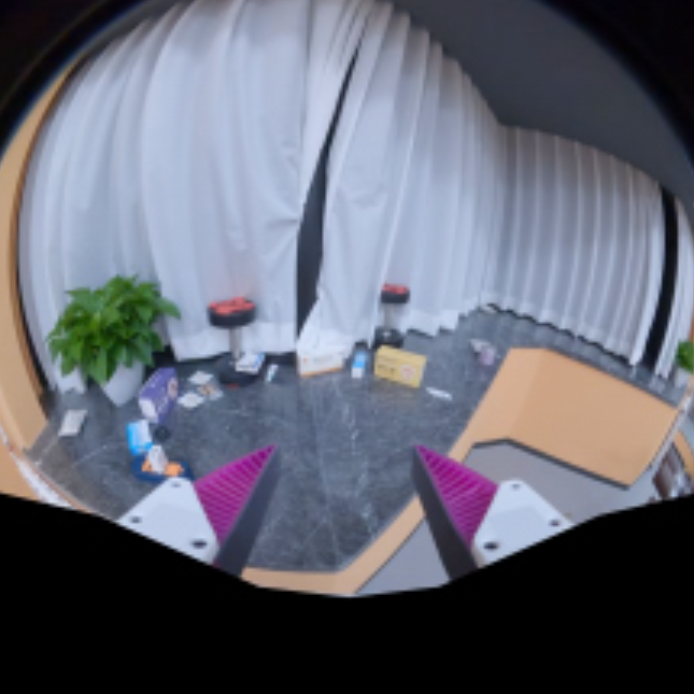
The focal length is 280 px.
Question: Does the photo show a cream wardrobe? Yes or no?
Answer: no

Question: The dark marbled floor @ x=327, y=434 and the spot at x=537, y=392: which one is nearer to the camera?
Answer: the dark marbled floor @ x=327, y=434

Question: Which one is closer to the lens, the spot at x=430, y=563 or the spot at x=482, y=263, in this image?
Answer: the spot at x=430, y=563

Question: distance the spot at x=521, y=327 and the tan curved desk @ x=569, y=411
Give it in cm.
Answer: 74 centimeters

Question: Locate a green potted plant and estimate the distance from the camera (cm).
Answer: x=111, y=324, 56 centimeters

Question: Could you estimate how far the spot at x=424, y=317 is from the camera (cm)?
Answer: 138 centimeters

